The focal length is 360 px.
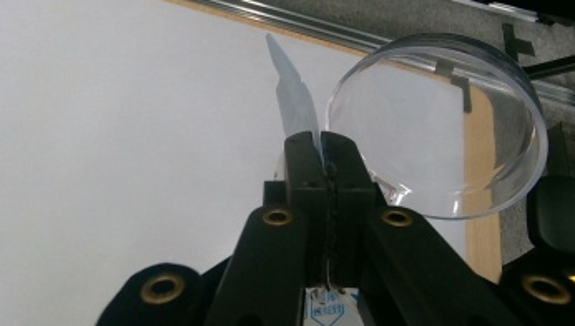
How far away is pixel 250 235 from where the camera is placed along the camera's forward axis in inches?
2.86

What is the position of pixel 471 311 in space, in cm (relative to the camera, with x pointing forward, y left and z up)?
(5.4, -2.8, -2.3)

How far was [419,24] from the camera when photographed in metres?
1.34

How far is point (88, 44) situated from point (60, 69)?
0.03m

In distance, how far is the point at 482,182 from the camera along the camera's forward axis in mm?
143

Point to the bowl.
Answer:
(447, 128)

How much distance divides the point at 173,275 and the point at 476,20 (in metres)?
1.65

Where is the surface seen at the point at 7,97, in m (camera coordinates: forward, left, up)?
(0.272, 0.209, 0.049)

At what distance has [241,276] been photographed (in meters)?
0.06

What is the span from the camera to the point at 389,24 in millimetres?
1306

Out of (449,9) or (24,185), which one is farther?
(449,9)

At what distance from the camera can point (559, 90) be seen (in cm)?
134.2

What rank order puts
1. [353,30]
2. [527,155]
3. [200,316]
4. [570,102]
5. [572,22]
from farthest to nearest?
[572,22]
[570,102]
[353,30]
[527,155]
[200,316]

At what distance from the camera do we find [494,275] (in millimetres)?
282

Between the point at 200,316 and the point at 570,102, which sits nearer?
the point at 200,316

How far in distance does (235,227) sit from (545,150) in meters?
0.20

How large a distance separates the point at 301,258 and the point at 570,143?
155.7cm

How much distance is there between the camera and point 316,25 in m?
1.23
